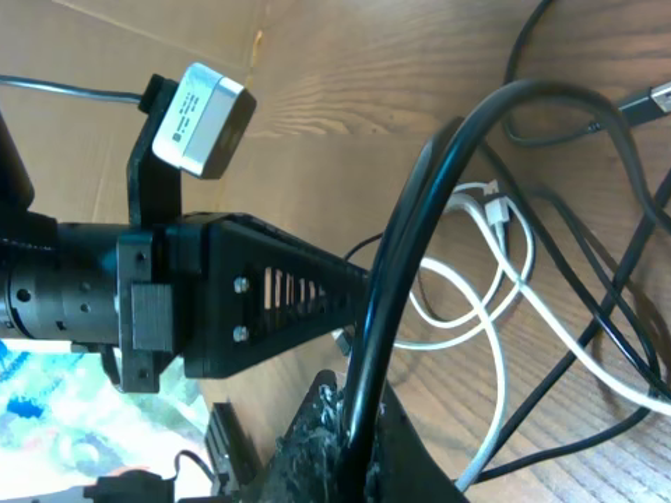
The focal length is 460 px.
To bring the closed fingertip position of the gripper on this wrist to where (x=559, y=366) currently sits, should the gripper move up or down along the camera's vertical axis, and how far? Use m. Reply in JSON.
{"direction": "down", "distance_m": 0.021}

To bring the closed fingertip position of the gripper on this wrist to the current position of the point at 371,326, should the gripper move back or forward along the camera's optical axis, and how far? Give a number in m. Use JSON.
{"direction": "back", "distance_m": 0.021}

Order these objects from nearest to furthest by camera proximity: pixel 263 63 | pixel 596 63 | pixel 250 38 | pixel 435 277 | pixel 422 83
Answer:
pixel 596 63
pixel 435 277
pixel 422 83
pixel 263 63
pixel 250 38

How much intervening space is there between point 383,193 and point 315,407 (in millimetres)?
318

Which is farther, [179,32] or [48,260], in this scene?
[179,32]

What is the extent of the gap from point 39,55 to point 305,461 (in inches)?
36.42

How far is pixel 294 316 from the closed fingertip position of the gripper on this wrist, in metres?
0.102

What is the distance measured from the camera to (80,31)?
2.531 feet

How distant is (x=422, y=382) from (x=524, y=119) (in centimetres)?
17.5

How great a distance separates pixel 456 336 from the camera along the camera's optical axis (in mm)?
280

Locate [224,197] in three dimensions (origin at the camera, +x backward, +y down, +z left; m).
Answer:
(-0.886, -0.105, 0.216)

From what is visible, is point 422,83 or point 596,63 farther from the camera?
point 422,83

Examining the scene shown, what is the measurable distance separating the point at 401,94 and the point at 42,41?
0.696m

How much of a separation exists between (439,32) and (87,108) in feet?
2.252

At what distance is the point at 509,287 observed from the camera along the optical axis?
251 mm

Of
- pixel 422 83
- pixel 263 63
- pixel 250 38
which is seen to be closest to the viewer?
pixel 422 83

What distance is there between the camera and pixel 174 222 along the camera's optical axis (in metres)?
0.183

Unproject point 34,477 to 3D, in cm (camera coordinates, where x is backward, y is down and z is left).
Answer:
(-89.1, 44.5, 59.3)

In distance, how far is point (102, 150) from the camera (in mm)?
818

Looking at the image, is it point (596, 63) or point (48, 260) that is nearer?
point (48, 260)

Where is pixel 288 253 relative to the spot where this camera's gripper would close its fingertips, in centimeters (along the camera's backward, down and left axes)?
(-9.4, -3.4, 2.0)

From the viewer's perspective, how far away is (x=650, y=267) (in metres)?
0.188

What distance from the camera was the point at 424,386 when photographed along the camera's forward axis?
0.975 ft

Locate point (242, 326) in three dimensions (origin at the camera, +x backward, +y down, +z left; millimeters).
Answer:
(-184, 30, 37)

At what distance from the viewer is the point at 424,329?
30.8 centimetres

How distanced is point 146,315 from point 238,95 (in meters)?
0.092

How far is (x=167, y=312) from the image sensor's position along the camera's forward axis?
0.166 metres
